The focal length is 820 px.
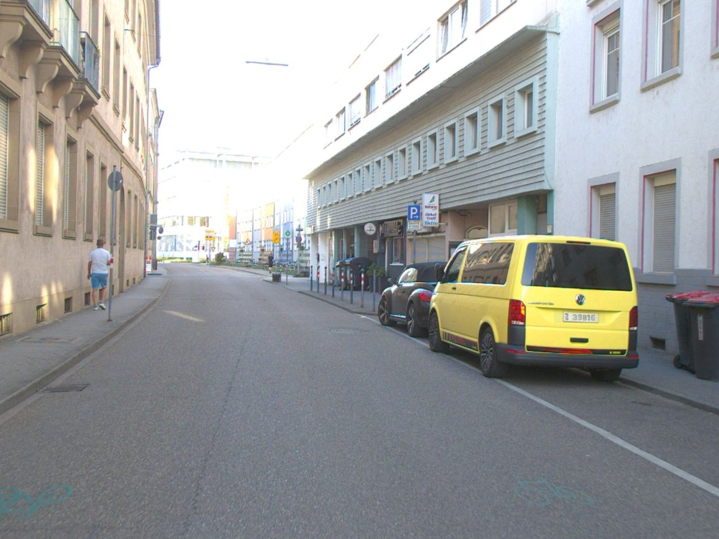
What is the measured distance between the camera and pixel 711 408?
9.38 m

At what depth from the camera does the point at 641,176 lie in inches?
566

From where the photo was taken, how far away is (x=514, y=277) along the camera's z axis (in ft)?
35.1

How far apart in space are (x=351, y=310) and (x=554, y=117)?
866cm

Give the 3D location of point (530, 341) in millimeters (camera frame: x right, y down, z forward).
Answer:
(2186, 878, 10485)

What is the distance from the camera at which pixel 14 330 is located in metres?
14.0

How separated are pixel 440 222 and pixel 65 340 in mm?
15374

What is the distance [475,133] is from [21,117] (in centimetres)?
1306

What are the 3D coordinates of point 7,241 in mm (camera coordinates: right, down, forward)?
(-5789, -437, 13420)

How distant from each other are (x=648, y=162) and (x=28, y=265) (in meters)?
11.2

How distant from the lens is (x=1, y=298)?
13106mm

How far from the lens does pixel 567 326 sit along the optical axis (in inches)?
416

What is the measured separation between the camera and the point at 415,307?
1660 centimetres

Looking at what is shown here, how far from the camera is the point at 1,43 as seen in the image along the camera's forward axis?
1258cm

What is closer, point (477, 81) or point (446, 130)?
point (477, 81)

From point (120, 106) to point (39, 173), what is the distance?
13.0 metres

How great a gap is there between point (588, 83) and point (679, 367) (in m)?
6.87

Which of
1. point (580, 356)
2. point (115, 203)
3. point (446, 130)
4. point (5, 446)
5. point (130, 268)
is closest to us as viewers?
point (5, 446)

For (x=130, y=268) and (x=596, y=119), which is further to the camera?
(x=130, y=268)

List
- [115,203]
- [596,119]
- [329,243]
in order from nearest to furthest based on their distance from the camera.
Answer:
[596,119], [115,203], [329,243]

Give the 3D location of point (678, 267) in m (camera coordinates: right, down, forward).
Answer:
(5.10, -0.04, 13.12)

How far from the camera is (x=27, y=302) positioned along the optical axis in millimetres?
14819

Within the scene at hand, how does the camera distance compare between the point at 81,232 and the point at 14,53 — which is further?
the point at 81,232
